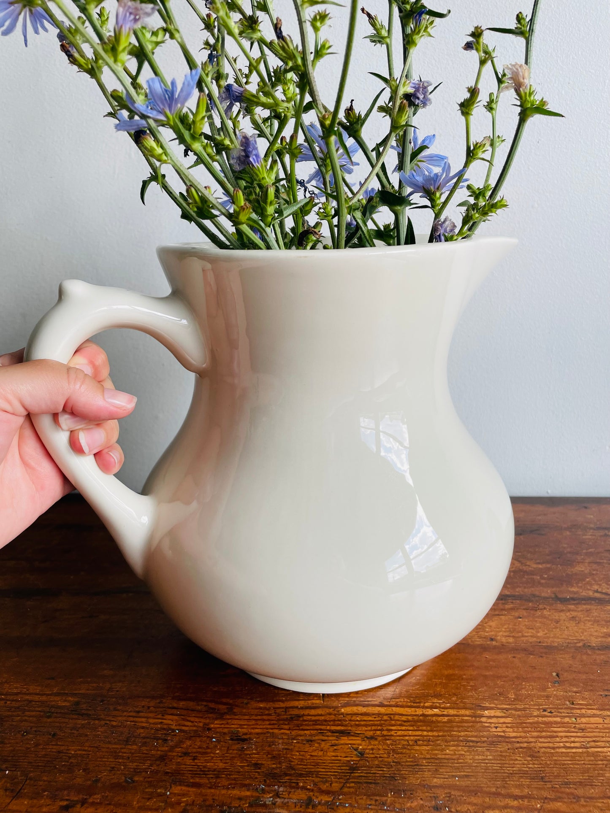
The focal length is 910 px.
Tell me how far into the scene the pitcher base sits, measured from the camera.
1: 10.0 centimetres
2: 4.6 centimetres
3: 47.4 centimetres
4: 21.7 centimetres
3
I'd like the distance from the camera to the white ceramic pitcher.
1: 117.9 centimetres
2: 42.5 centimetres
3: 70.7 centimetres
2
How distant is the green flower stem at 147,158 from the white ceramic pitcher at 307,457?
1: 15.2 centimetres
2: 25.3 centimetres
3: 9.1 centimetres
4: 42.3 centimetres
1
